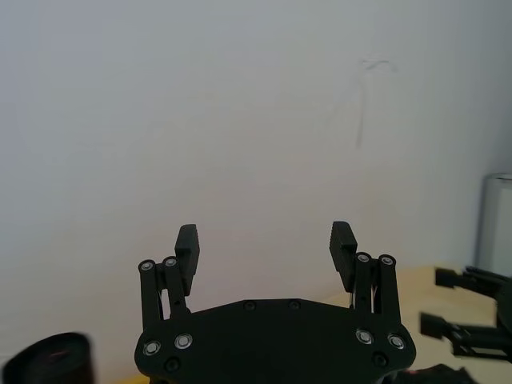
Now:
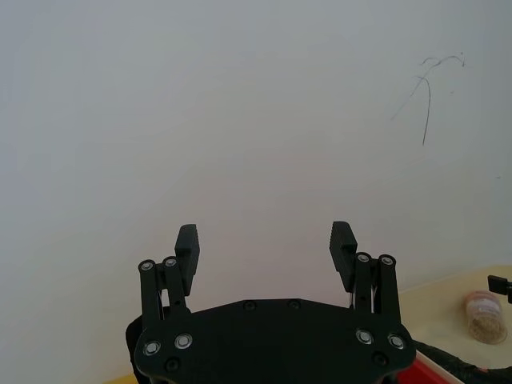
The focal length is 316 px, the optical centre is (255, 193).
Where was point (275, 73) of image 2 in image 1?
[204, 66]
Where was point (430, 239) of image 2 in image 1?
[367, 242]
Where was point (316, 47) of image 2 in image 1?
[249, 41]
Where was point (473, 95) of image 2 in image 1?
[405, 101]
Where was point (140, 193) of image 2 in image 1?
[42, 196]
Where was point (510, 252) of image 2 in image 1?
[439, 252]
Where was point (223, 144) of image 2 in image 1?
[145, 142]
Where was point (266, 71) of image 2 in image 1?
[194, 63]
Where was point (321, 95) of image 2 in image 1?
[255, 93]
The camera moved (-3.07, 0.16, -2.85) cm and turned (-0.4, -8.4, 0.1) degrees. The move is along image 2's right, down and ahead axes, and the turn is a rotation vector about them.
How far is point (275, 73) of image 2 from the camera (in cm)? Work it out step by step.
In image 1: (204, 66)
Lens distortion: small
Corrected for the turn = (204, 66) rotated by (0.4, 8.4, -0.1) degrees = (250, 65)
Shift in x = 250 - 275 = -25 px
Pixels from centre = 250 - 255 = -5 px
Depth = (focal length * move right - pixels from centre * move ahead) / shift = (316 * (-3.07) - (-5) * (-2.85)) / (-25) = (-970.12 - 14.25) / (-25) = -984.37 / (-25) = 39.4 cm
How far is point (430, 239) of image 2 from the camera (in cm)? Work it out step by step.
In image 1: (367, 242)
Lens distortion: small
Corrected for the turn = (367, 242) rotated by (0.4, 8.4, -0.1) degrees = (422, 243)
Shift in x = 422 - 430 = -8 px, too small to triangulate
Estimated depth ~ 55.2 cm
